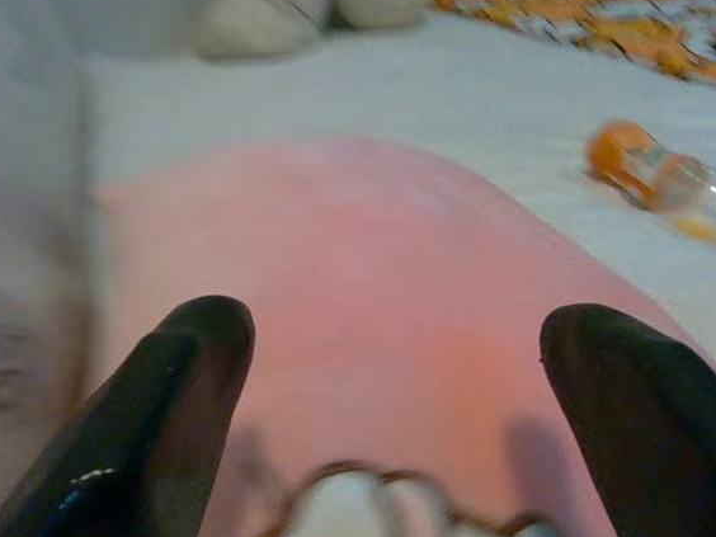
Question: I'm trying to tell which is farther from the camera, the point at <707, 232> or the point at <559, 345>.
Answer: The point at <707, 232>

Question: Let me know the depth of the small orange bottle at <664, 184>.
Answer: 19.6 inches

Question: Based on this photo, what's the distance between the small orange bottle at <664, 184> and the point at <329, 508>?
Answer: 19.7 inches

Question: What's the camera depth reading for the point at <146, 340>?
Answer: 3.0 inches

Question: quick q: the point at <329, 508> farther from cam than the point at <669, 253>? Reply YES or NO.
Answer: NO

